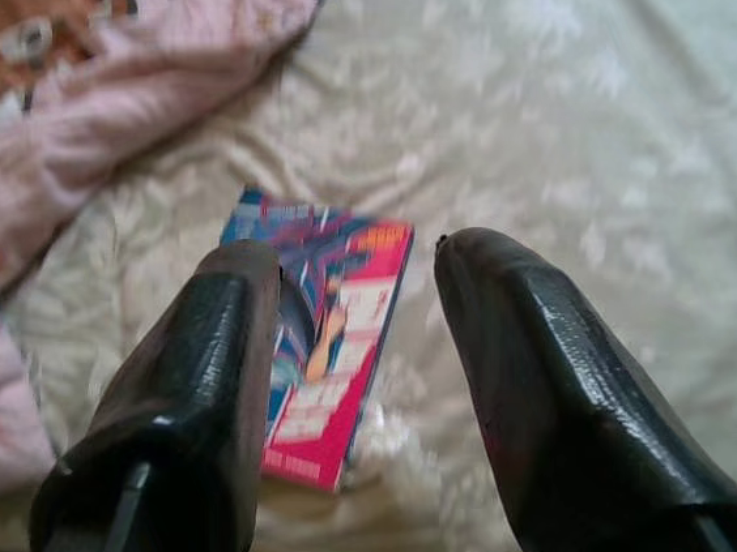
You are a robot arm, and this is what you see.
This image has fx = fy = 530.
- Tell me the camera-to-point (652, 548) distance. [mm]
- approximately 64 millimetres
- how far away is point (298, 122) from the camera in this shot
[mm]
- approximately 493 millimetres
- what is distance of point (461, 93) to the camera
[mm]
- approximately 507 millimetres
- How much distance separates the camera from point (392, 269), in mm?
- approximately 406 millimetres
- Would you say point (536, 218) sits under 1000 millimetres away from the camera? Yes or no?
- yes
